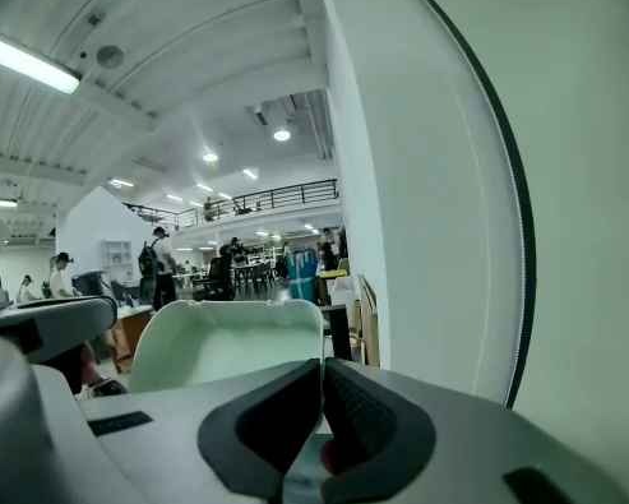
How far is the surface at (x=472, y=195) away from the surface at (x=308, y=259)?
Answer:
roughly 283 cm
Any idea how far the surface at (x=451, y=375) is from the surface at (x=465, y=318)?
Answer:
roughly 10 cm
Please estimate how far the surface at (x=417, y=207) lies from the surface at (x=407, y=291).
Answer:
roughly 12 cm
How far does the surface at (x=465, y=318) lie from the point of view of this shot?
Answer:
roughly 23 cm
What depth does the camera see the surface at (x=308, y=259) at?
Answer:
roughly 303 cm
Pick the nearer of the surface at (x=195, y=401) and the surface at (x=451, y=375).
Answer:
the surface at (x=195, y=401)
